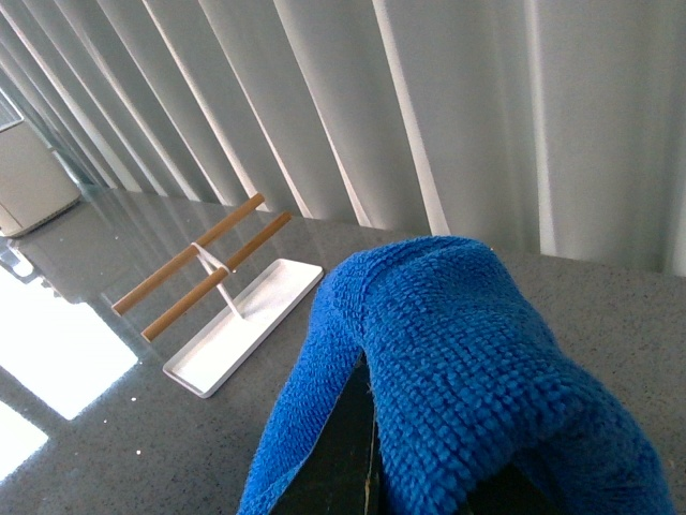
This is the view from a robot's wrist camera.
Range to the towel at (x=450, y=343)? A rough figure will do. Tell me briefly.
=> 69 millimeters from the camera.
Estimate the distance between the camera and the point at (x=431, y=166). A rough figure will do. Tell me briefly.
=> Close to 556 millimeters.
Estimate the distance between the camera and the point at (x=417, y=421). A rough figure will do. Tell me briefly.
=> It's 63 millimeters away.
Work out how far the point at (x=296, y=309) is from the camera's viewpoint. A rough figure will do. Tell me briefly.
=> I'd estimate 625 millimeters.
